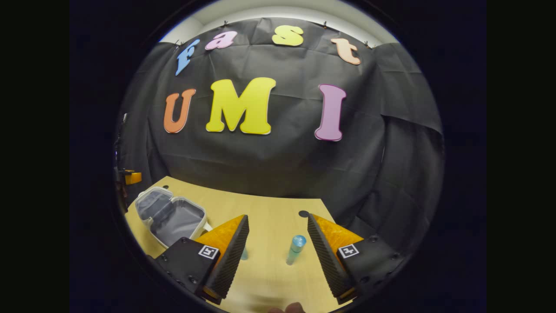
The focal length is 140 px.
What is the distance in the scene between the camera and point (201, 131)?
0.739 metres

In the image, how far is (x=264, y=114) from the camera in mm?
653

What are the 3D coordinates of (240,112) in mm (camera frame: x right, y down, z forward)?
(-175, -334, 671)

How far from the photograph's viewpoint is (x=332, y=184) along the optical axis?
2.605 feet

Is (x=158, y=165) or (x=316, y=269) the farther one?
(x=158, y=165)

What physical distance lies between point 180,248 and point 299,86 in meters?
0.783

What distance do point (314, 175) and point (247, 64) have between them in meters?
0.822

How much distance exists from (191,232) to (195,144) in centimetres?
59.1

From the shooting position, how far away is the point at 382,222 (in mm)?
744

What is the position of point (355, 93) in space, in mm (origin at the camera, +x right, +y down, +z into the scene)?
(464, -500, 616)

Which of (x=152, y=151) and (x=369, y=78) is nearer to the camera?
(x=369, y=78)

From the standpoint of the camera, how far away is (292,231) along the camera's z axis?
21.35 inches

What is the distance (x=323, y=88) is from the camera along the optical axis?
1.940 feet

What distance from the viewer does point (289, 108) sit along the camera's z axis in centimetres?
63.1

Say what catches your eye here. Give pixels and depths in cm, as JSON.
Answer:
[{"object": "wooden table", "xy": [269, 209], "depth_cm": 68.9}, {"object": "suitcase", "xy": [169, 215], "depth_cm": 45.9}, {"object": "blue cap", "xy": [296, 248], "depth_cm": 30.6}]

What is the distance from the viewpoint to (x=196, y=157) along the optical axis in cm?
78.7

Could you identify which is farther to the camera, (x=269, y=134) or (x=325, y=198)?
(x=325, y=198)

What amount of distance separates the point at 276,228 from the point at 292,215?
132 millimetres
